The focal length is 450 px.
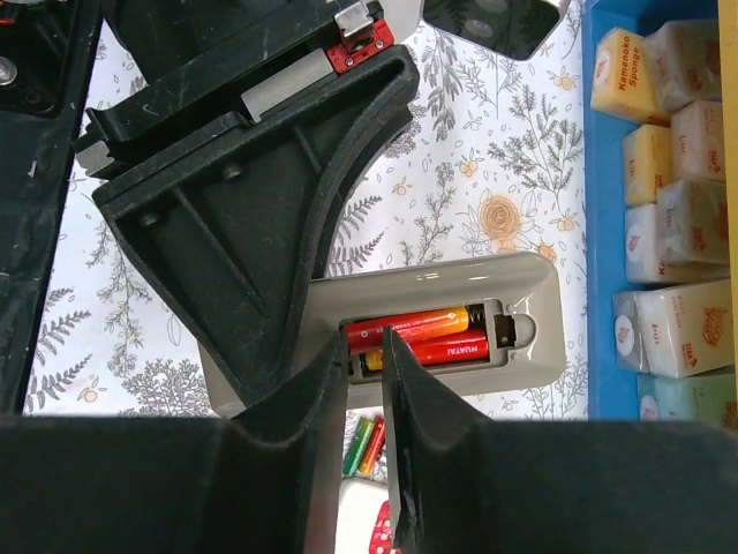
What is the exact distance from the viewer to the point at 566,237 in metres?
0.41

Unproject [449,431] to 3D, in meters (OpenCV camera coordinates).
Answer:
(0.013, 0.024, 0.072)

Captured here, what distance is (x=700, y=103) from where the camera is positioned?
1.260ft

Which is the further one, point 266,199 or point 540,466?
point 266,199

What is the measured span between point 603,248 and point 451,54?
22.2cm

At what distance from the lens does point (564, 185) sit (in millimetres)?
419

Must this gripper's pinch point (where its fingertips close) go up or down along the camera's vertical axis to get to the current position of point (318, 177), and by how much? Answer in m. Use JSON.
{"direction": "up", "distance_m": 0.050}

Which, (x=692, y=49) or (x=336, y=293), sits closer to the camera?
(x=336, y=293)

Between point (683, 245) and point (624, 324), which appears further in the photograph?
point (624, 324)

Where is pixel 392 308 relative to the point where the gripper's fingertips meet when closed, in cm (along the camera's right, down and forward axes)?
(0.9, -1.0, 0.7)

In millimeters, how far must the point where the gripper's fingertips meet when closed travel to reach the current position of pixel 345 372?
16

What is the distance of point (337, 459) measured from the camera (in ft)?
0.37

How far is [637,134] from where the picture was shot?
0.41 metres

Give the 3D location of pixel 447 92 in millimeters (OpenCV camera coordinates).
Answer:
(69, -166, 397)

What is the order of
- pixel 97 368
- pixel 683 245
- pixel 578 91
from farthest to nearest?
pixel 578 91 → pixel 683 245 → pixel 97 368

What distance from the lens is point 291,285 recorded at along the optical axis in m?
0.14

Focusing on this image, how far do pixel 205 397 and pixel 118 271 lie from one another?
0.354ft

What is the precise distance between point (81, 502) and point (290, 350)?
0.393 feet

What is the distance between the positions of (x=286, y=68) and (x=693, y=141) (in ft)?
1.30

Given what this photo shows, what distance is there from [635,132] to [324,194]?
39.5 centimetres

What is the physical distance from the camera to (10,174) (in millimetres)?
305

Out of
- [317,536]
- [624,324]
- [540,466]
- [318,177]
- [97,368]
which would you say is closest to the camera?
[540,466]

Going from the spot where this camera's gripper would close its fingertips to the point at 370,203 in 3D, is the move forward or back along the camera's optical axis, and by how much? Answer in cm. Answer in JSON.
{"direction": "forward", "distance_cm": 21.9}

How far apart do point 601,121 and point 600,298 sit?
0.548 ft

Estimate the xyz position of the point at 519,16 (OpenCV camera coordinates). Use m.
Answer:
(0.046, -0.081, 0.138)

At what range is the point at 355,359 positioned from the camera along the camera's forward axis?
158mm

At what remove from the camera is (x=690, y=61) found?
0.38 m
